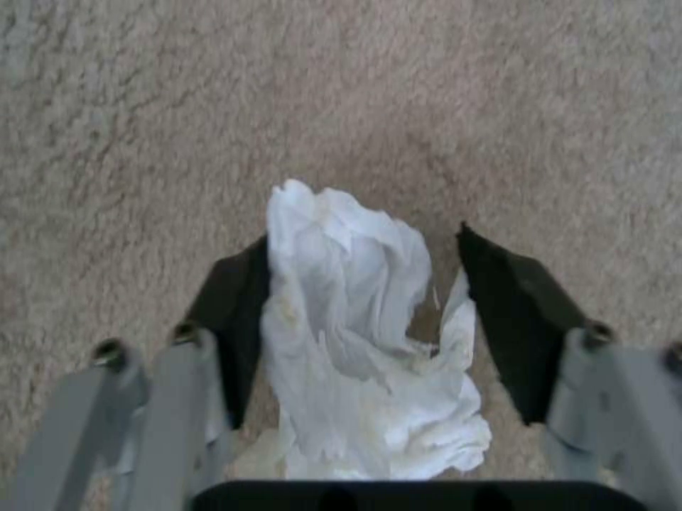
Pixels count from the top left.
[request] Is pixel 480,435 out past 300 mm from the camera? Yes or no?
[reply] No.
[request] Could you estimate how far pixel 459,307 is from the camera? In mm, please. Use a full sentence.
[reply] Relative to the camera, pixel 459,307 sits at a depth of 124 mm.
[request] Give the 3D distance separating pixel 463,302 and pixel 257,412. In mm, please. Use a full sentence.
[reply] The estimated distance from pixel 257,412 to pixel 463,302 is 81 mm.
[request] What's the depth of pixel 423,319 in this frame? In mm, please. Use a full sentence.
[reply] The camera sees pixel 423,319 at a depth of 128 mm.
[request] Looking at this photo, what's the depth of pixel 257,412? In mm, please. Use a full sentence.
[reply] Pixel 257,412 is at a depth of 126 mm.
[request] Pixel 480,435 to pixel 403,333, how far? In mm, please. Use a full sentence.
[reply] distance from pixel 480,435 to pixel 403,333 is roughly 35 mm
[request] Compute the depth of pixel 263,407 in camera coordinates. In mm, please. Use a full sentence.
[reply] The distance between the lens and pixel 263,407 is 127 mm.
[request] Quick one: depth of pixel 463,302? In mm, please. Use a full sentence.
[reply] From the viewpoint of this photo, pixel 463,302 is 124 mm away.
